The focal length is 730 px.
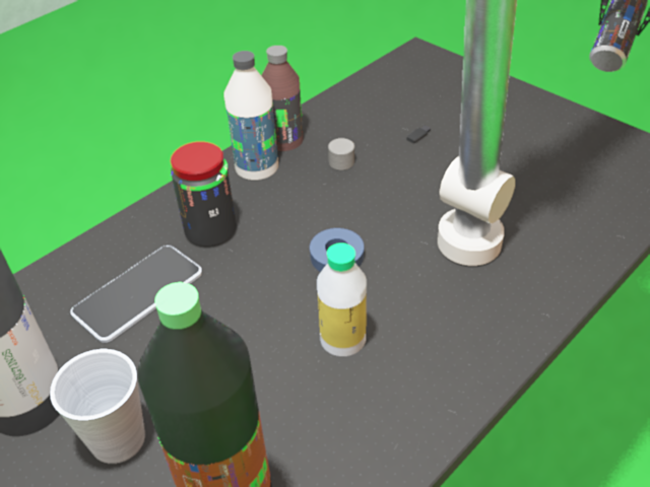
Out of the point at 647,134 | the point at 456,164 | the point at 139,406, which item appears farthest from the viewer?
the point at 647,134

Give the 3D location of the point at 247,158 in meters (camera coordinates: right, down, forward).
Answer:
(-0.115, -0.126, 1.076)

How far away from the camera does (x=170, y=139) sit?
239.5cm

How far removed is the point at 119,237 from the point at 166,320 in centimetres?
54.0

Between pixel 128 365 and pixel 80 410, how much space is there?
8.1 centimetres

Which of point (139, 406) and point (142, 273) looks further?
point (142, 273)

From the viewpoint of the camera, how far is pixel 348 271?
2.561 feet

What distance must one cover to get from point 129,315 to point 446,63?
2.479 feet

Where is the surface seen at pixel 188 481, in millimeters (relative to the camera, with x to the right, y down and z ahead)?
(-116, 203, 618)

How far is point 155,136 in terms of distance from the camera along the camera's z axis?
2410 millimetres

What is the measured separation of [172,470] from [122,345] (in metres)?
0.288

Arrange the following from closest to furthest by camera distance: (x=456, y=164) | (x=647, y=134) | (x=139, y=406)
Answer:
(x=139, y=406), (x=456, y=164), (x=647, y=134)

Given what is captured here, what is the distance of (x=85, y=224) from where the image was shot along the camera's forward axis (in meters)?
2.106

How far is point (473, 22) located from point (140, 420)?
53.0 centimetres

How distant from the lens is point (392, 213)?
103.7 cm

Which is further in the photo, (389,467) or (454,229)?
(454,229)

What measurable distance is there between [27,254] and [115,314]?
4.120ft

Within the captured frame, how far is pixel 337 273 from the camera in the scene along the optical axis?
2.558 feet

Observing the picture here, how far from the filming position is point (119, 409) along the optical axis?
699 millimetres

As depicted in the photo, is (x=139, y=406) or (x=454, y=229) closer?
(x=139, y=406)

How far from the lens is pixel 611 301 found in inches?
72.21

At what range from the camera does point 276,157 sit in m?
1.107

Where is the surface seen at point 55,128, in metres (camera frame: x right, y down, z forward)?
(-0.915, -0.391, 2.462)
